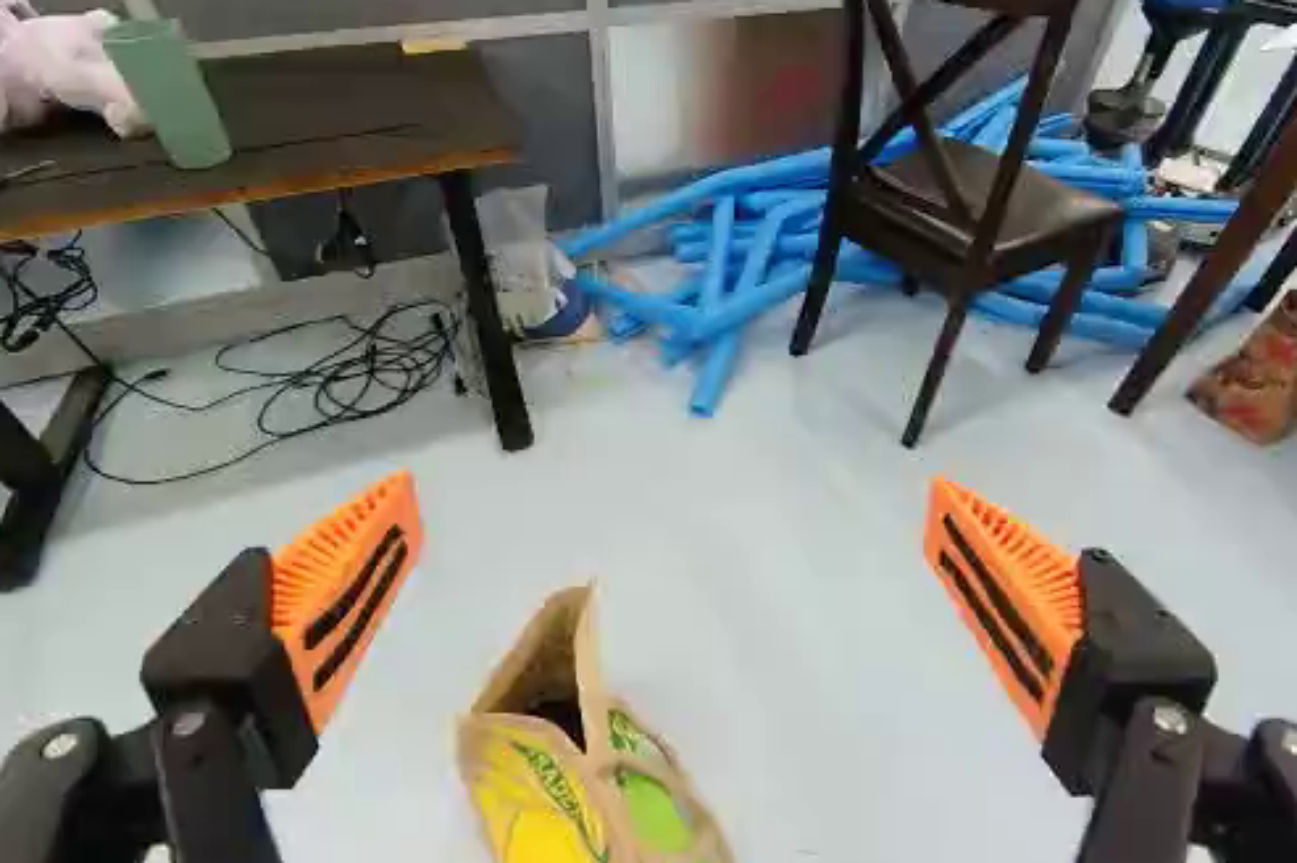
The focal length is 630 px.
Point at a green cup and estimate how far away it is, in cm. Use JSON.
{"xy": [151, 56], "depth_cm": 73.2}
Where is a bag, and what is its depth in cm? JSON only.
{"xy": [1277, 380], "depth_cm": 126.3}
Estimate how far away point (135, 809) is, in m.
0.103
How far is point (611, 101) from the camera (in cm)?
158.0
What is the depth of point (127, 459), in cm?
128.8
